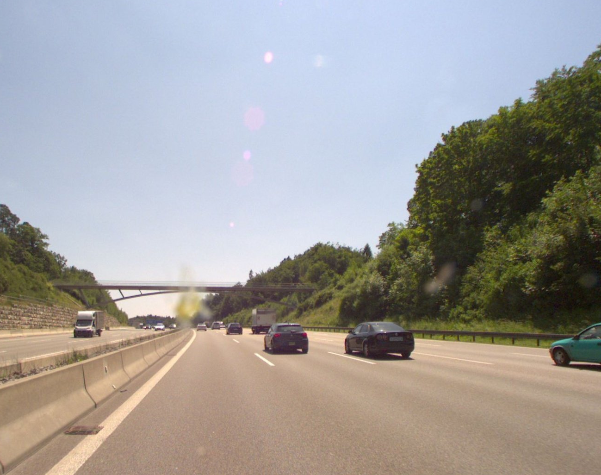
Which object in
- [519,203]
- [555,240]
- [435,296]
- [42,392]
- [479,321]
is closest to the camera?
[42,392]

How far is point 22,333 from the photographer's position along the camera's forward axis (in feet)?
161

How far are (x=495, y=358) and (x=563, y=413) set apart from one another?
1121cm

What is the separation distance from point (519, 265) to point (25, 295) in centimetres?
6934

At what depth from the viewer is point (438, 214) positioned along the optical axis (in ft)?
202

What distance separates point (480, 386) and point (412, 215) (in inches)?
2307

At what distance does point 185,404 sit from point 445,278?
1894 inches

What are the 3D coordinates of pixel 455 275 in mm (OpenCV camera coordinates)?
(16128, 4452, 53011)

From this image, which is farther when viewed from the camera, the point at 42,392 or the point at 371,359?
the point at 371,359

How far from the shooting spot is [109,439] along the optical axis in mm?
5193

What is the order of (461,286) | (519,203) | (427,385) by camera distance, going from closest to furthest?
(427,385)
(461,286)
(519,203)

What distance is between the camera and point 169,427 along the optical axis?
5.81m

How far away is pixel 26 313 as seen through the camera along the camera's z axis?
6076 cm

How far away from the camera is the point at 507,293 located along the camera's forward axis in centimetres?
3900

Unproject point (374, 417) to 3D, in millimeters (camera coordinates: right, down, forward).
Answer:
(1101, 2730, 6876)

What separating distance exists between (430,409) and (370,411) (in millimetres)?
1065

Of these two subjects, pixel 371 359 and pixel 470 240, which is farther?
pixel 470 240

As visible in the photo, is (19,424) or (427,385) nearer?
(19,424)

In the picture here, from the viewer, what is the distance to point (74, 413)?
6.00m

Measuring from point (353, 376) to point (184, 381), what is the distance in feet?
14.7

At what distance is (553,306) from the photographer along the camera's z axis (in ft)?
114

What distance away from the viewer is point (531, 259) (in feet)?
130

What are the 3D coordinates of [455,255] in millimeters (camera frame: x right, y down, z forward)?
(15859, 2341, 52731)
